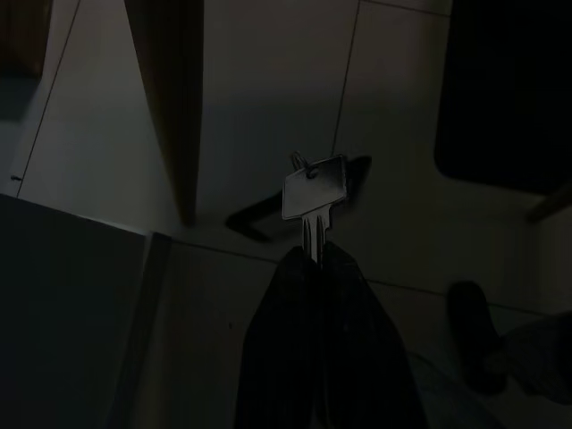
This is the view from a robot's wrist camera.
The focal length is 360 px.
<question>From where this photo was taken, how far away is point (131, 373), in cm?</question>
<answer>62.7 centimeters.</answer>
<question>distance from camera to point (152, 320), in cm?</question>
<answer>68.0 centimeters.</answer>
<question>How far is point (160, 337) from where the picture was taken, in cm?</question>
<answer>67.7 centimeters.</answer>
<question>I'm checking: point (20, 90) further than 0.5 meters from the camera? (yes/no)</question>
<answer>Yes.</answer>
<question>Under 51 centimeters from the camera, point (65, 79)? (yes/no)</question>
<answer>No.</answer>
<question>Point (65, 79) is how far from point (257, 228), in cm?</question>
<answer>52.3 centimeters.</answer>
